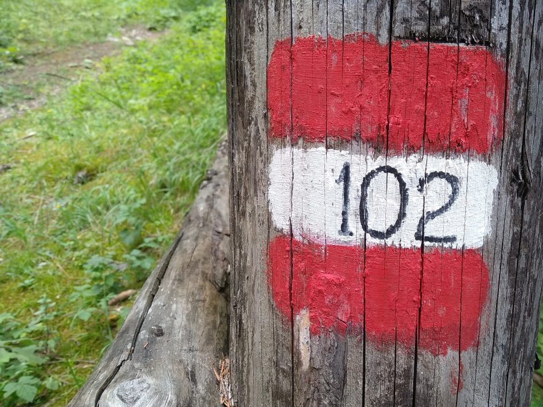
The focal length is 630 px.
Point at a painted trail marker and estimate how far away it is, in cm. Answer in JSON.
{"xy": [383, 187], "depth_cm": 39.6}
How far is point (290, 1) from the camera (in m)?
0.39
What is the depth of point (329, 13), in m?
0.39
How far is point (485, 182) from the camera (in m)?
0.39
